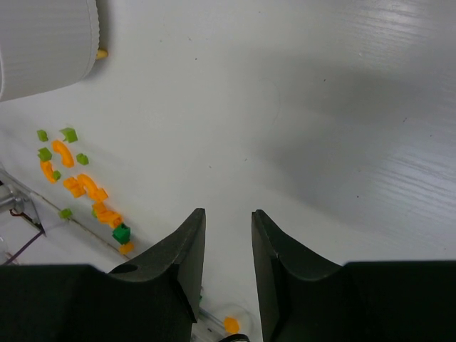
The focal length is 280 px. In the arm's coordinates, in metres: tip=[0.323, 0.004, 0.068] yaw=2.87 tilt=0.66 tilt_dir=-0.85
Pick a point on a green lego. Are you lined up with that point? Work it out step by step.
Green lego: at (122, 233)
Going straight down, the gripper lands at: (290, 156)
Gap right in the picture ≈ -0.230 m
Gap up in the picture ≈ -0.177 m
Picture right, in the arm's axes = (cos(yaw), sin(yaw)) = (cos(2.87), sin(2.87)) = (-0.963, 0.268)
Picture up, in the arm's axes = (-sin(yaw), cos(yaw)) = (-0.268, -0.963)
Move = gap right × picture right + gap up × picture up = -0.230 × (-0.963, 0.268) + (-0.177) × (-0.268, -0.963) = (0.269, 0.109) m
New position = tip + move = (0.323, 0.004) + (0.269, 0.109) = (0.592, 0.113) m
Length of the move = √(0.269² + 0.109²) = 0.290 m
Lined up (within 0.02 m)? 0.290 ≥ 0.02, so no
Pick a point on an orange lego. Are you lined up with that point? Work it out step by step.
Orange lego: at (59, 147)
Going straight down, the gripper lands at: (290, 156)
Gap right in the picture ≈ -0.340 m
Gap up in the picture ≈ -0.071 m, ignoring height (the point only appears above the landing spot because of the viewpoint)
Picture right, in the arm's axes = (cos(yaw), sin(yaw)) = (cos(2.87), sin(2.87)) = (-0.963, 0.268)
Picture up, in the arm's axes = (-sin(yaw), cos(yaw)) = (-0.268, -0.963)
Move = gap right × picture right + gap up × picture up = -0.340 × (-0.963, 0.268) + (-0.071) × (-0.268, -0.963) = (0.346, -0.023) m
New position = tip + move = (0.323, 0.004) + (0.346, -0.023) = (0.669, -0.019) m
Length of the move = √(0.346² + (-0.023)²) = 0.347 m
Lined up (within 0.02 m)? 0.347 ≥ 0.02, so no
